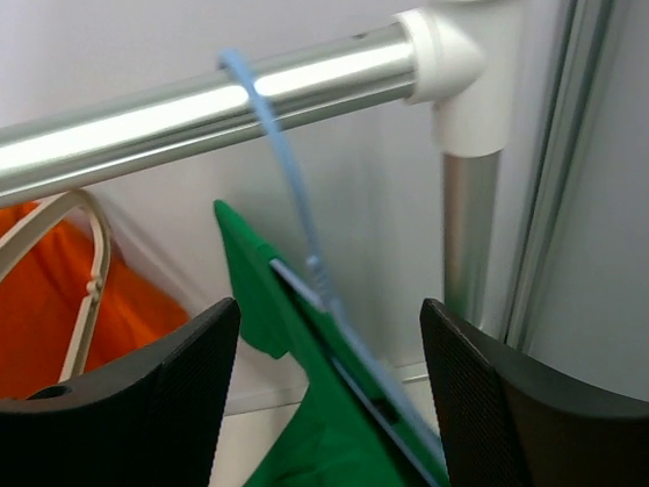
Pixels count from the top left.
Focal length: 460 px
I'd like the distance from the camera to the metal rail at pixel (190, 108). 11.7 centimeters
